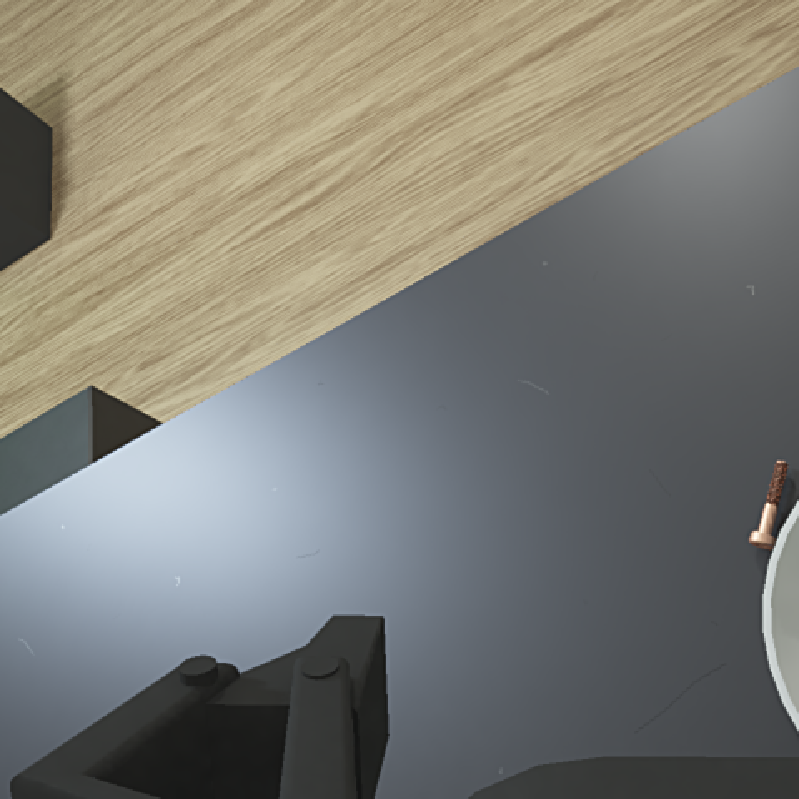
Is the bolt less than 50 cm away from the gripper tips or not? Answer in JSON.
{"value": true}

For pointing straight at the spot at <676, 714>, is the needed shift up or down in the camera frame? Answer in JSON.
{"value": "down"}

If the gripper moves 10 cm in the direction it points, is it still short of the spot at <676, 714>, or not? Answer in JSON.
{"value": true}

